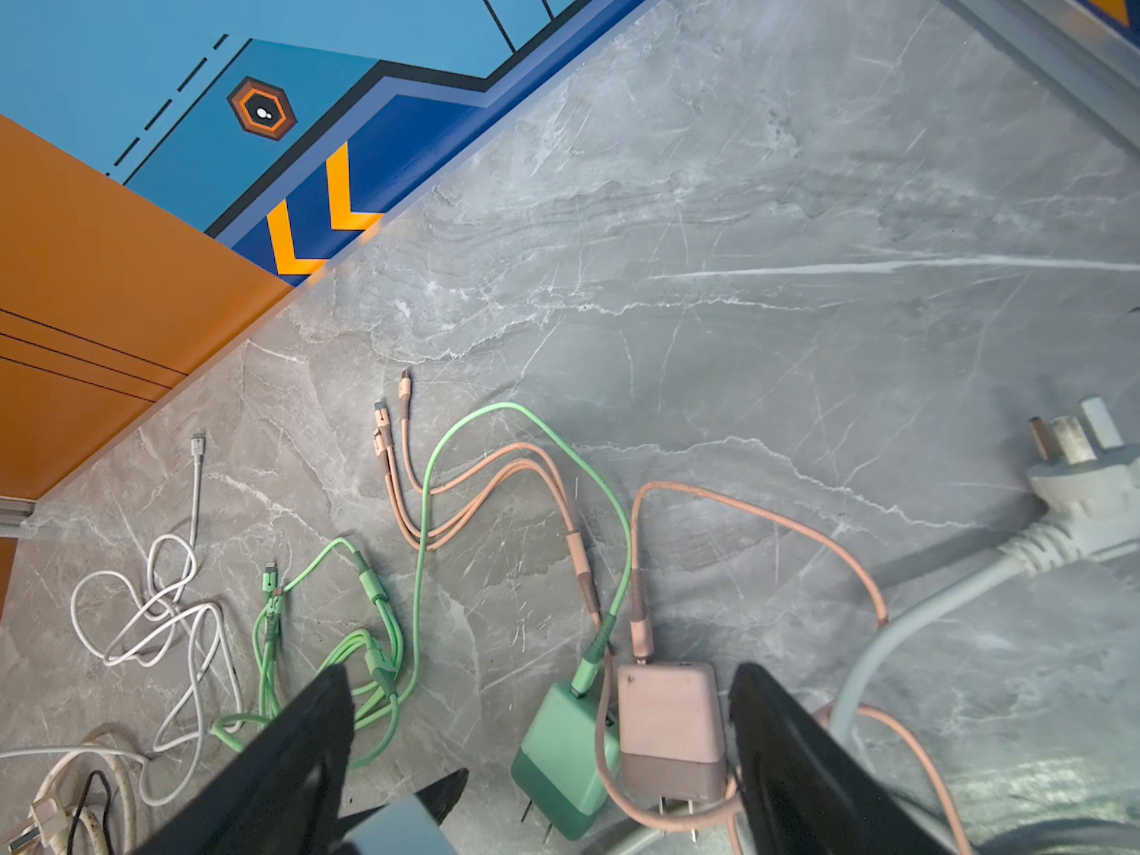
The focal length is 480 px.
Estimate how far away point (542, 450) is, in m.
0.292
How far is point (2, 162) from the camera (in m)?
0.369
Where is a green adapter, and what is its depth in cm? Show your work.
Pixel: (553, 770)
Edges: (525, 738), (598, 775)
Size in the image = sqrt((598 - 525)^2 + (775 - 738)^2) = 82 px
True size: about 3.7 cm
Depth = focal length * true size / size in the image = 480 * 3.7 / 82 = 21.7 cm
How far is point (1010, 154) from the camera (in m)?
0.222
